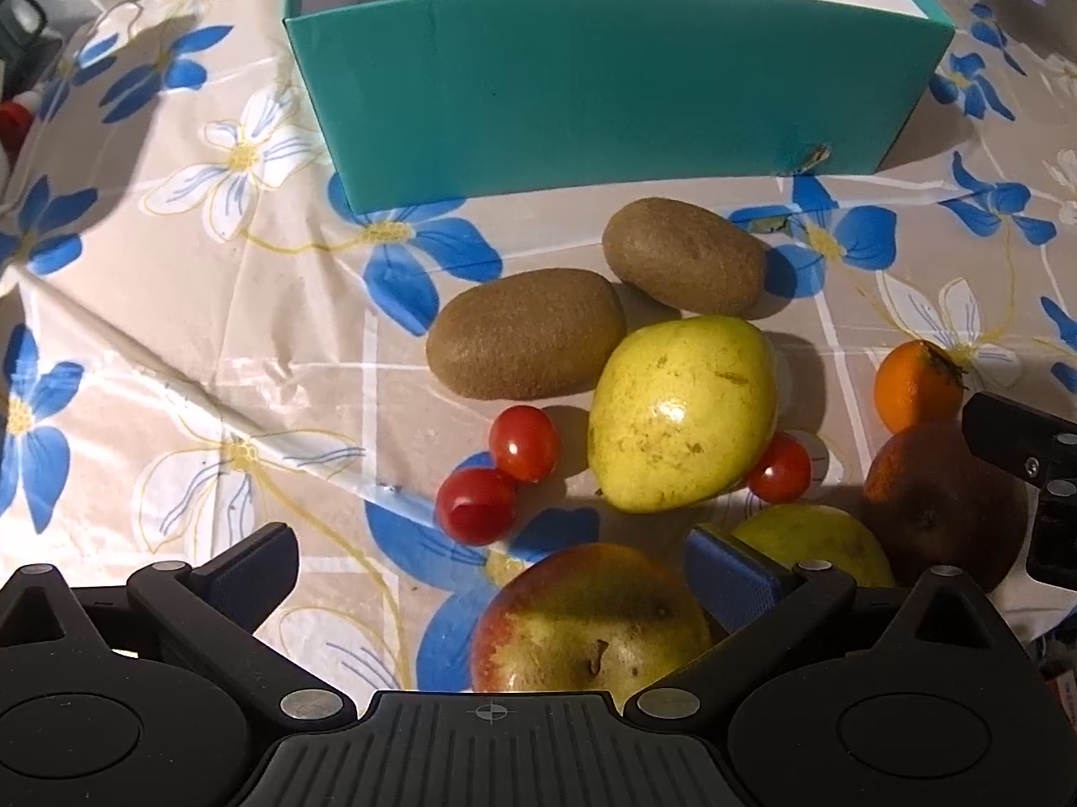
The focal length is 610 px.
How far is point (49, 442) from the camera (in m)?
0.232
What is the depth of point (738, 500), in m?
0.210
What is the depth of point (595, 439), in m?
0.195
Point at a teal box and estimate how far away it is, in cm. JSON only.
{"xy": [618, 91], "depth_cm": 21.6}
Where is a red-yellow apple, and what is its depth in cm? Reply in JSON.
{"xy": [589, 617], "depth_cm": 14.6}
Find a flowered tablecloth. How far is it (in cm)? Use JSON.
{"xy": [180, 350], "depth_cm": 24.6}
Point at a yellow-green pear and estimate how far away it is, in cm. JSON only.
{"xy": [683, 415], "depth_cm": 17.1}
